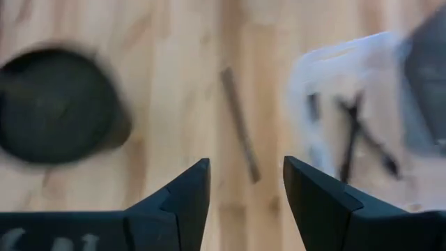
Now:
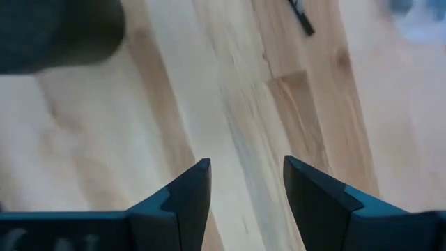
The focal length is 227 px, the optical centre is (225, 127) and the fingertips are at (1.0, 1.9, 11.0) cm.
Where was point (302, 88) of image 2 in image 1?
[241, 218]
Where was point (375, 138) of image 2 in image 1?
out of view
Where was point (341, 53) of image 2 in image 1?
[274, 200]
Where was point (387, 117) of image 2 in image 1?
out of view
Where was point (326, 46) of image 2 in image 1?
[265, 192]
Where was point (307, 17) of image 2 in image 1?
[257, 168]
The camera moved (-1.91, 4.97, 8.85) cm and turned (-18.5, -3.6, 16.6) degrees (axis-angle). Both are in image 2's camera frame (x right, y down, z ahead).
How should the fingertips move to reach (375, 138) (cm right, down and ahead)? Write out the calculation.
Same point in image 1: out of view, so can't triangulate
Estimated depth ≈ 23.8 cm
Right of the camera ≈ 16.0 cm
Down from the camera ≈ 1.2 cm
Offset = (right, down, depth) - fingertips = (16.0, 1.2, 23.8) - (1.0, 1.9, 11.0) = (15.0, -0.7, 12.8) cm
Between the fingers? no
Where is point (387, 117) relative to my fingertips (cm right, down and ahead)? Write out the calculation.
Same point in image 1: out of view, so can't triangulate
Estimated depth ≈ 23.5 cm
Right of the camera ≈ 17.1 cm
Down from the camera ≈ -1.1 cm
Offset = (right, down, depth) - fingertips = (17.1, -1.1, 23.5) - (1.0, 1.9, 11.0) = (16.1, -3.0, 12.5) cm
Between the fingers? no
